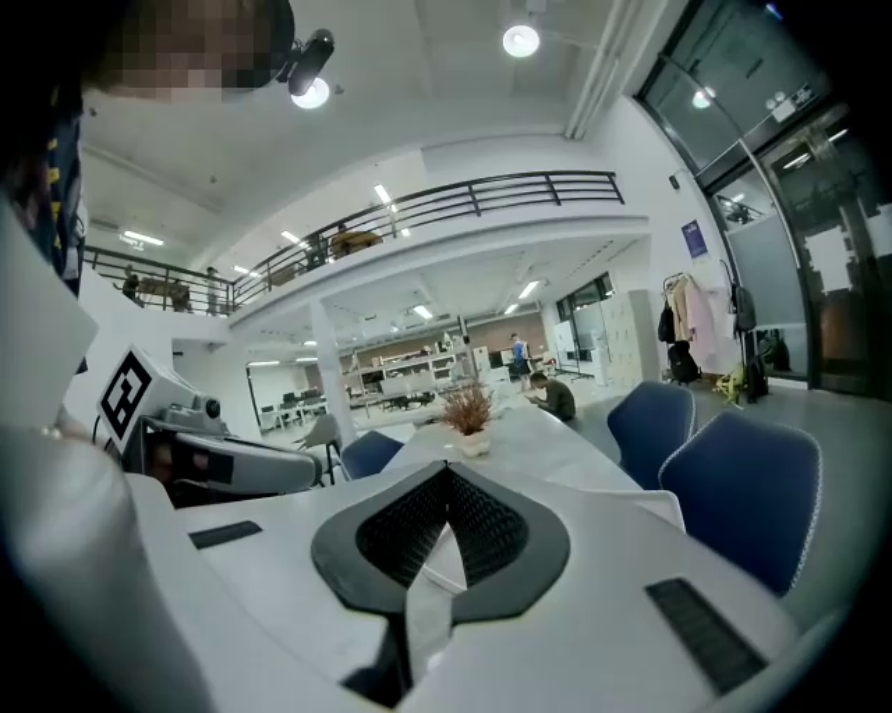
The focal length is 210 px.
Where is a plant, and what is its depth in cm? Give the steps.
Location: (468, 407)
Opposite edges: (464, 435), (470, 385)
Span in the image = √((470 − 464)² + (435 − 385)²) = 50 px
Actual span ≈ 16.6 cm
Depth = focal length × actual span / span in the image = 210 × 16.6 / 50 = 69.7 cm
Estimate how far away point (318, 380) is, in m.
6.250
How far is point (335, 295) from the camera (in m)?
2.879
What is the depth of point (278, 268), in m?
3.194
